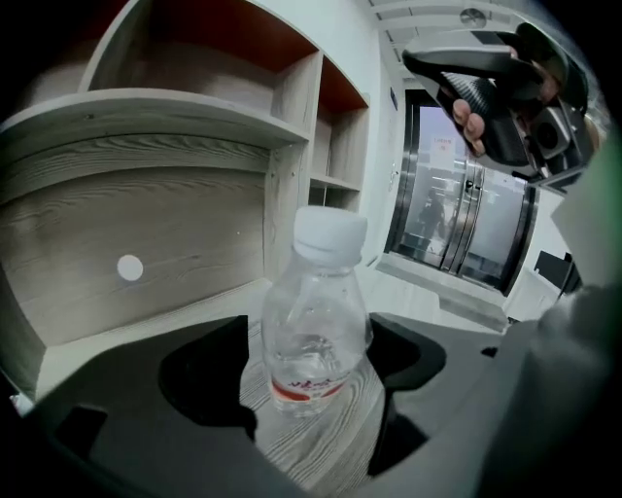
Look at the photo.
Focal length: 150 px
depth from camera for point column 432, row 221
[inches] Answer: 63.9 in
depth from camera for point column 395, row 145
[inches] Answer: 51.3 in
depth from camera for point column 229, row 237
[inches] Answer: 11.9 in
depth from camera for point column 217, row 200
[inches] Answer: 10.1 in
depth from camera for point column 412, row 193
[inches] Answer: 66.8 in
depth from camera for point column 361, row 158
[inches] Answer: 16.3 in
